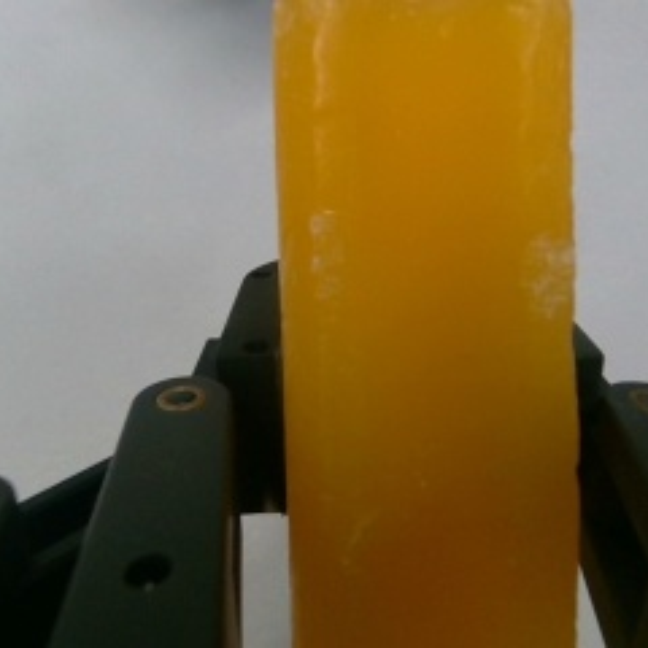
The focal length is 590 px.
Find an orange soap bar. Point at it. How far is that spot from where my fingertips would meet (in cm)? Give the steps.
Where the fingertips would meet: pixel (371, 298), depth ≈ 10.8 cm
Orange soap bar: pixel (422, 85), depth ≈ 6.9 cm
Ahead = object depth − fingertip depth = 6.9 − 10.8 = -3.9 cm
Right of the fingertips ≈ 0.4 cm
Down from the fingertips ≈ -2.3 cm
Distance = √(ahead² + right² + down²) = √((-3.9)² + 0.4² + (-2.3)²) = 4.5 cm
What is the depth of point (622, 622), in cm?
7.0
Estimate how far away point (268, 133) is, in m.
0.199
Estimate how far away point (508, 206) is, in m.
0.070
